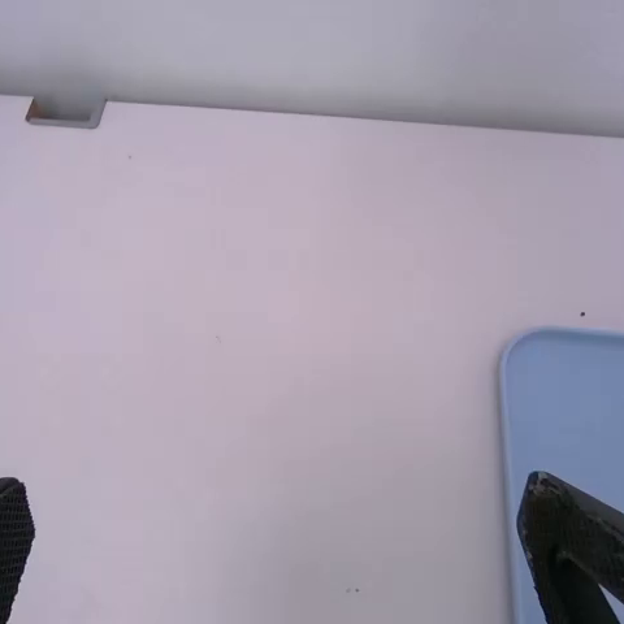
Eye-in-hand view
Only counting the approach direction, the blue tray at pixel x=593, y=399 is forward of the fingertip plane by one hundred ninety-eight millimetres.
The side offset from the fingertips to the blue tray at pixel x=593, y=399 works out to two hundred five millimetres right.
